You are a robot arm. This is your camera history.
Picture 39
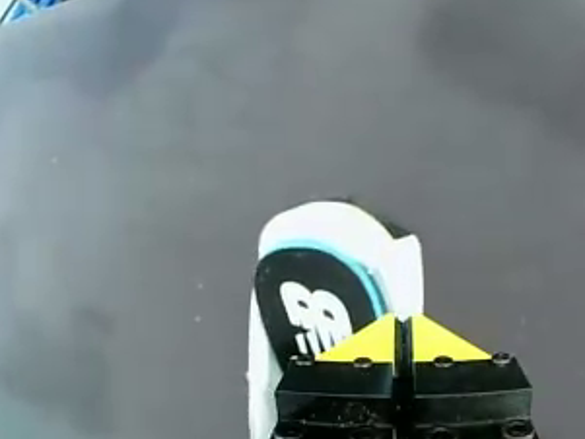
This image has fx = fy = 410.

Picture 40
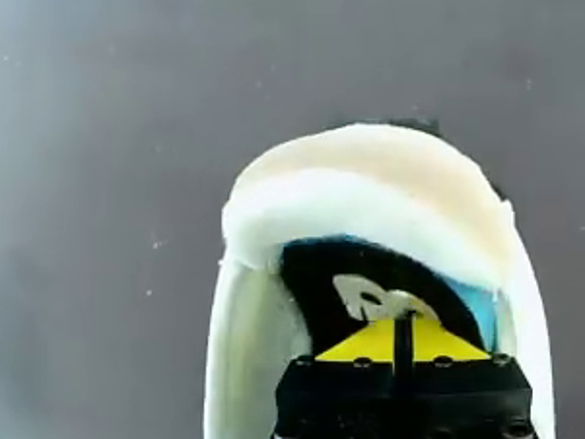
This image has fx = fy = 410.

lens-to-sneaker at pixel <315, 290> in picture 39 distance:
182 millimetres
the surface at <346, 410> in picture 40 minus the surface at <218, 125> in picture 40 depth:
-127 millimetres
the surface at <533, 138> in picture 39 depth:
261 millimetres
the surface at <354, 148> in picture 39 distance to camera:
304 millimetres
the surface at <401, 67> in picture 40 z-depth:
175 millimetres
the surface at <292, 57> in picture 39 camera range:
342 millimetres
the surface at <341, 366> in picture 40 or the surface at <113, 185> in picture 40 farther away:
the surface at <113, 185> in picture 40
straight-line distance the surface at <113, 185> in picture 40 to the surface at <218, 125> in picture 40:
76 millimetres
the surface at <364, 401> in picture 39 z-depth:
76 millimetres
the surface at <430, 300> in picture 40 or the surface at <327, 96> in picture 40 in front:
the surface at <430, 300> in picture 40
